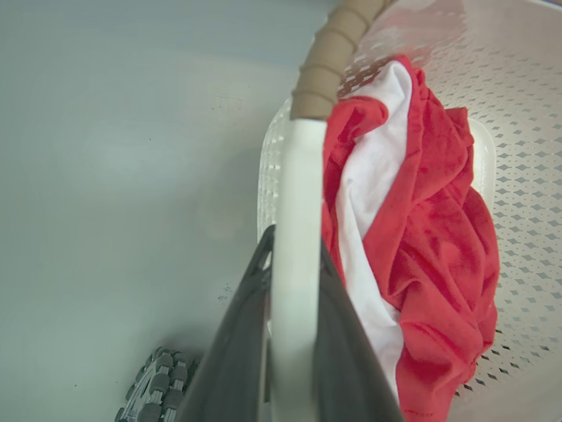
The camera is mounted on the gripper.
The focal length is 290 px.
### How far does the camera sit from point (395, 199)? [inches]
5.6 inches.

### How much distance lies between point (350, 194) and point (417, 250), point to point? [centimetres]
5.1 centimetres.

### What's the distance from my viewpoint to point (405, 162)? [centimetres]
15.0 centimetres.

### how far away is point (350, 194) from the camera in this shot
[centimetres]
14.1 centimetres.

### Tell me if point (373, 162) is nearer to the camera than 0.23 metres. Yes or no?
Yes.

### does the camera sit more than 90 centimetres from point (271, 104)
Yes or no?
No.

